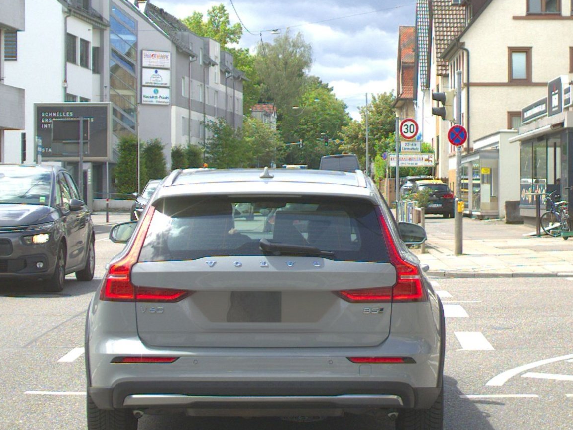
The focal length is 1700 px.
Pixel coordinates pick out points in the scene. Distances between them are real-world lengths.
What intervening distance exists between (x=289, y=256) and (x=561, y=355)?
4.50 metres

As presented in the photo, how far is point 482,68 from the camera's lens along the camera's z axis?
2968 inches

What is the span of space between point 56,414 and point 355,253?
7.13ft

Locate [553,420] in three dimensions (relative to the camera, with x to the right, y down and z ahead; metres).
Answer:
(1.61, 1.23, 10.22)

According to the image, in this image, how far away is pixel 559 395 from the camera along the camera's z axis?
1126 centimetres

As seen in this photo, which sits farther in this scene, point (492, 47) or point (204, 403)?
point (492, 47)

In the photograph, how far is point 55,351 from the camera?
13929 mm

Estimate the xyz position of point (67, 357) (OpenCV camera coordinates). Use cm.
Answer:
(-173, 112, 1346)

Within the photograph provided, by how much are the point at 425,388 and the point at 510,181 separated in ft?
185

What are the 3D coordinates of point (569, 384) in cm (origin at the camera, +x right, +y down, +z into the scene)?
(197, 117, 1179)

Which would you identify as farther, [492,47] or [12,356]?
[492,47]

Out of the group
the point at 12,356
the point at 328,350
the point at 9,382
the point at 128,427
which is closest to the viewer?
the point at 328,350

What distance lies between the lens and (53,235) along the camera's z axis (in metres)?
20.7

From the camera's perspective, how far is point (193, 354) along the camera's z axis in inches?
311

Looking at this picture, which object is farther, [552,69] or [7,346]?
[552,69]

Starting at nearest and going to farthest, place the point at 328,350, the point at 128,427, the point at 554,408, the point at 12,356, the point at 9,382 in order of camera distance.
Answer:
the point at 328,350, the point at 128,427, the point at 554,408, the point at 9,382, the point at 12,356

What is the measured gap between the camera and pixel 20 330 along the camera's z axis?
15792 millimetres

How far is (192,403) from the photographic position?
791 cm

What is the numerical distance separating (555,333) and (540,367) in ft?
8.42

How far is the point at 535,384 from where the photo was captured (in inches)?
466

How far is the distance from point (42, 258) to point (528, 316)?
6535 millimetres

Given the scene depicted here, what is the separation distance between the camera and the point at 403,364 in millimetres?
7889

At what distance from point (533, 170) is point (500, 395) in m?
49.3
